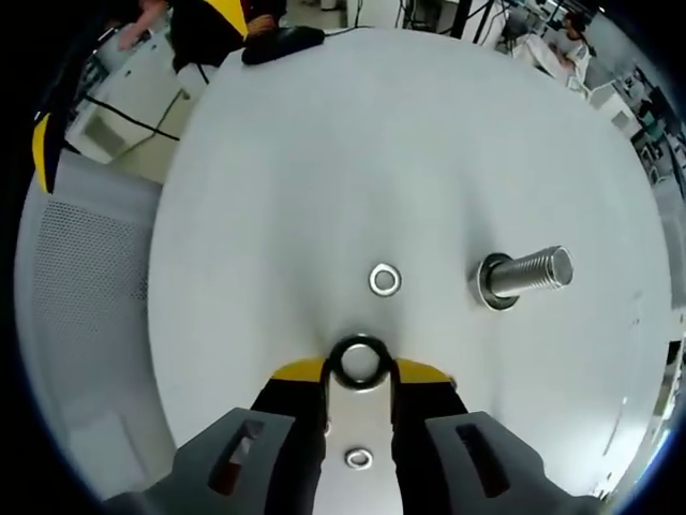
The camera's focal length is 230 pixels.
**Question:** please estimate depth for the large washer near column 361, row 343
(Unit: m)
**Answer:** 0.122 m

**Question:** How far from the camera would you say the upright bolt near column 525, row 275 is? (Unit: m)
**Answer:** 0.079 m

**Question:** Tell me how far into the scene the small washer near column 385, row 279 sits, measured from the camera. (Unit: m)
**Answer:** 0.129 m

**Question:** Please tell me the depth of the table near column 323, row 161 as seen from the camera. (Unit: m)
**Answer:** 0.147 m

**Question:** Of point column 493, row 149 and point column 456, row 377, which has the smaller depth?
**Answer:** Point column 456, row 377

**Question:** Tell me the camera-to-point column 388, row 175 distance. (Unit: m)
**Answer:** 0.143 m

